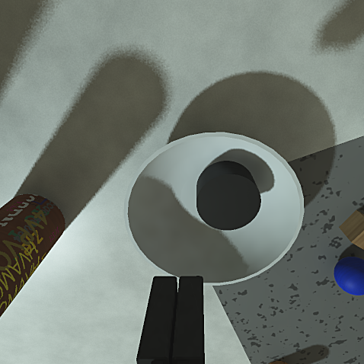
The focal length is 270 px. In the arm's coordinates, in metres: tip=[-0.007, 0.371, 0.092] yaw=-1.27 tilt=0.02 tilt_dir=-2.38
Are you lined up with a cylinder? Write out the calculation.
Cylinder: pixel (227, 196)
Going straight down, the gripper lands at: (187, 179)
Offset right in the picture: about 0.031 m
Offset up in the picture: about 0.000 m
Picture right, in the arm's axes = (cos(yaw), sin(yaw)) = (cos(-1.27), sin(-1.27)) = (0.296, -0.955)
Picture up, in the arm's axes = (-sin(yaw), cos(yaw)) = (0.955, 0.296)
Move = offset right * picture right + offset up * picture up = 0.031 * (0.296, -0.955) + 0.000 * (0.955, 0.296) = (0.009, -0.030) m
New position = tip + move = (-0.007, 0.371) + (0.009, -0.030) = (0.002, 0.341) m
Length of the move = sqrt(0.009^2 + (-0.030)^2) = 0.031 m
Lined up (within 0.02 m)? 0.031 >= 0.02, so no
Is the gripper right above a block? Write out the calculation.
Block: pixel (363, 232)
Going straight down, the gripper lands at: (187, 179)
Offset right in the picture: about 0.151 m
Offset up in the picture: about -0.043 m
Picture right, in the arm's axes = (cos(yaw), sin(yaw)) = (cos(-1.27), sin(-1.27)) = (0.296, -0.955)
Picture up, in the arm's axes = (-sin(yaw), cos(yaw)) = (0.955, 0.296)
Move = offset right * picture right + offset up * picture up = 0.151 * (0.296, -0.955) + (-0.043) * (0.955, 0.296) = (0.004, -0.157) m
New position = tip + move = (-0.007, 0.371) + (0.004, -0.157) = (-0.003, 0.214) m
Length of the move = sqrt(0.004^2 + (-0.157)^2) = 0.157 m
Lined up (within 0.02 m)? 0.157 >= 0.02, so no
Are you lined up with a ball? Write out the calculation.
Ball: pixel (355, 275)
Going straight down, the gripper lands at: (187, 179)
Offset right in the picture: about 0.151 m
Offset up in the picture: about -0.087 m
Picture right, in the arm's axes = (cos(yaw), sin(yaw)) = (cos(-1.27), sin(-1.27)) = (0.296, -0.955)
Picture up, in the arm's axes = (-sin(yaw), cos(yaw)) = (0.955, 0.296)
Move = offset right * picture right + offset up * picture up = 0.151 * (0.296, -0.955) + (-0.087) * (0.955, 0.296) = (-0.038, -0.170) m
New position = tip + move = (-0.007, 0.371) + (-0.038, -0.170) = (-0.045, 0.201) m
Length of the move = sqrt((-0.038)^2 + (-0.170)^2) = 0.174 m
Lined up (within 0.02 m)? 0.174 >= 0.02, so no
